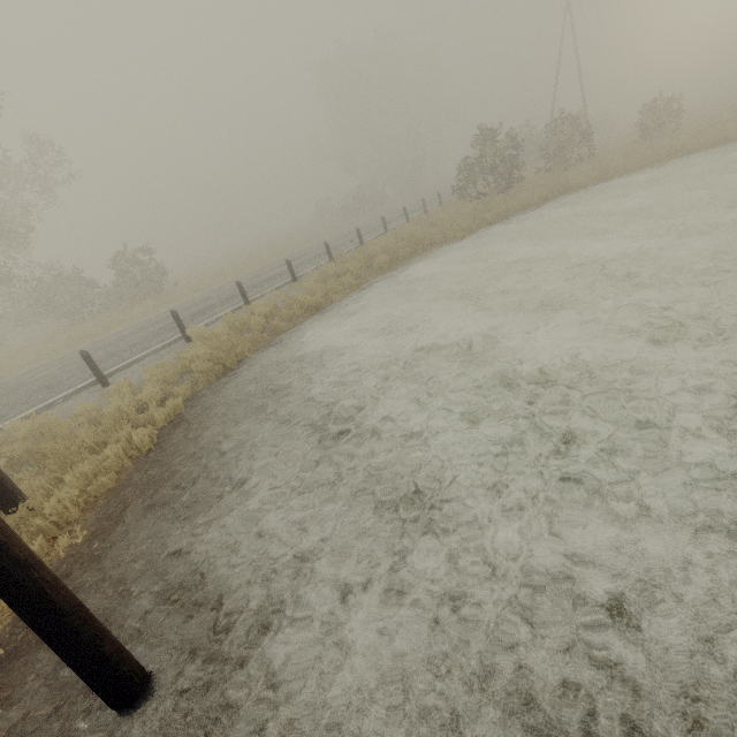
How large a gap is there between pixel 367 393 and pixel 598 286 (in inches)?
207

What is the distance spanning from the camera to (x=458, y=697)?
237cm

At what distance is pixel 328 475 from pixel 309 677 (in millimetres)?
2104

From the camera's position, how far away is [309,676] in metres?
2.69

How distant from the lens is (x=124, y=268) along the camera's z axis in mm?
21984

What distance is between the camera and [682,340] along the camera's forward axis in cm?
511

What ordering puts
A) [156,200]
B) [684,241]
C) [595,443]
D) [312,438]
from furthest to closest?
[156,200] > [684,241] > [312,438] > [595,443]

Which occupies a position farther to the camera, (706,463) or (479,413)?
(479,413)

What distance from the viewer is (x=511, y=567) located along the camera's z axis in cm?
301

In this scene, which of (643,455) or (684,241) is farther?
(684,241)

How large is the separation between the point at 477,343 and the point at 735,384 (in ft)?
11.0

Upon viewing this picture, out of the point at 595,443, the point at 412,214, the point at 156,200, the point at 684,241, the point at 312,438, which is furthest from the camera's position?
the point at 156,200

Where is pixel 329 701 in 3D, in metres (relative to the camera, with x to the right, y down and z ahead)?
(-0.26, 2.28, 2.52)

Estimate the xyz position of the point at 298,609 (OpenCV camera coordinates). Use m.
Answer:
(-0.59, 2.06, 3.14)

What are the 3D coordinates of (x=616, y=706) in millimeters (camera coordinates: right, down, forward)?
(1446, 1969, 2146)

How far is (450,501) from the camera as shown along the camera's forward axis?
12.3ft

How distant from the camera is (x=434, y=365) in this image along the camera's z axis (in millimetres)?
6340

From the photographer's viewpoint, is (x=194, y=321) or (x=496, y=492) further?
(x=194, y=321)

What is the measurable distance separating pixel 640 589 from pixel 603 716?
0.89m

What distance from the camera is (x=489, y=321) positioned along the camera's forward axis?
732 cm

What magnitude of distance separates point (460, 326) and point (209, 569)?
589 centimetres

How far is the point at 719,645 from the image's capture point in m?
2.27

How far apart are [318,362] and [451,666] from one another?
5.94 metres
